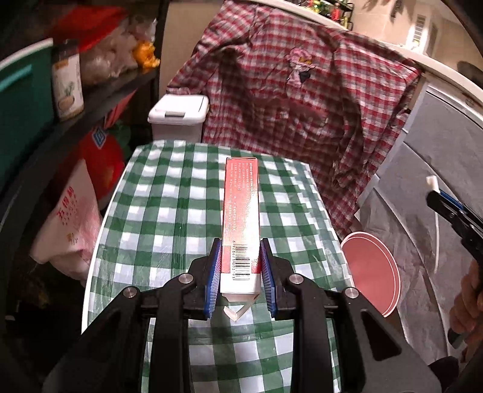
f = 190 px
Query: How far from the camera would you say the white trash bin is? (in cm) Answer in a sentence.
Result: The white trash bin appears at a camera distance of 52.2 cm.
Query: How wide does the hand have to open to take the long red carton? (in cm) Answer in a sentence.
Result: The span of the long red carton from edge to edge is 2.4 cm.
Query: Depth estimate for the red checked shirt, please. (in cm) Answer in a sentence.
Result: The red checked shirt sits 58.2 cm from the camera.
